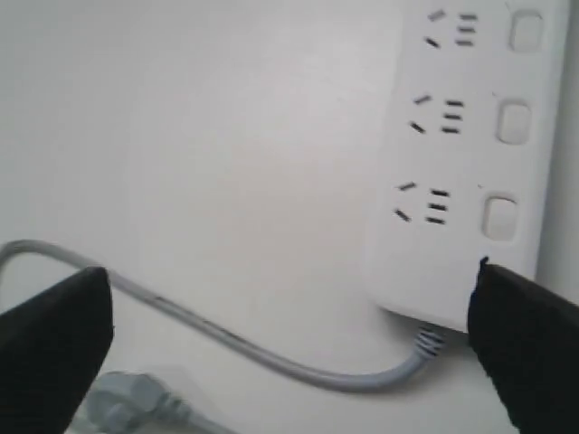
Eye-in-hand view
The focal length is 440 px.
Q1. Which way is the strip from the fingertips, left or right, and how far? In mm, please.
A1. 80 mm to the right

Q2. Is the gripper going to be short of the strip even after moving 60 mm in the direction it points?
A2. Yep

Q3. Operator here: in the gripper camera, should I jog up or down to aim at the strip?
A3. Up

